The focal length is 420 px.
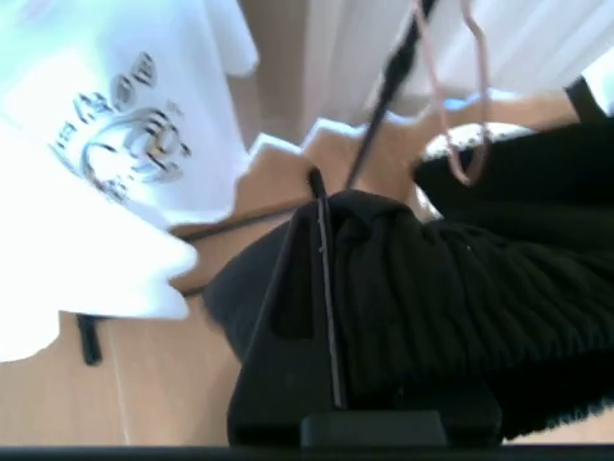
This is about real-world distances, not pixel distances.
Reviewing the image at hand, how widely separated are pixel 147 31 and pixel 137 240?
0.28 metres

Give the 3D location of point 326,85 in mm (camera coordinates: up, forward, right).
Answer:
(390, 1121, 51)

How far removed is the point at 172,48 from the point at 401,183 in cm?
99.0

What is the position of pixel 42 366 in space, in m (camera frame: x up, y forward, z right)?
(-0.380, 1.150, -0.737)

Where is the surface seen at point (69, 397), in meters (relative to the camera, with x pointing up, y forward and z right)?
(-0.457, 1.131, -0.651)

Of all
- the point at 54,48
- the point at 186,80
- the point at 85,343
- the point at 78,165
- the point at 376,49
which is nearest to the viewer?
the point at 54,48

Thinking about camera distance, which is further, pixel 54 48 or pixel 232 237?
pixel 232 237

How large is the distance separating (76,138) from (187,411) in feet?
3.04

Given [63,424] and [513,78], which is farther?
[513,78]

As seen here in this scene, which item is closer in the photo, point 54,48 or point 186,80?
point 54,48

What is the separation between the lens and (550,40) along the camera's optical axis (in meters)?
1.15

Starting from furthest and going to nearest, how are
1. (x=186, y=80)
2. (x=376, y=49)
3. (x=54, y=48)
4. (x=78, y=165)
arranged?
(x=376, y=49) > (x=186, y=80) > (x=78, y=165) > (x=54, y=48)

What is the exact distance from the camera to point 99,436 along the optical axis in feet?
3.63

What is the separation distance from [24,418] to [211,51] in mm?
1115

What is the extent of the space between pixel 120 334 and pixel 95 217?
831 mm

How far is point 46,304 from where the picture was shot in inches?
16.96

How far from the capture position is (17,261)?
380 mm

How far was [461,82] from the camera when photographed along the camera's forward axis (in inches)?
49.95

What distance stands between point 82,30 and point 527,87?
1.45 meters

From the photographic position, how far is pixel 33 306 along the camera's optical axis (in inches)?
16.24

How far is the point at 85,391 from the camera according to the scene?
44.86 inches

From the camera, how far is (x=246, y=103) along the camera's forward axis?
105.1 centimetres

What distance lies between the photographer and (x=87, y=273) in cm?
49.9
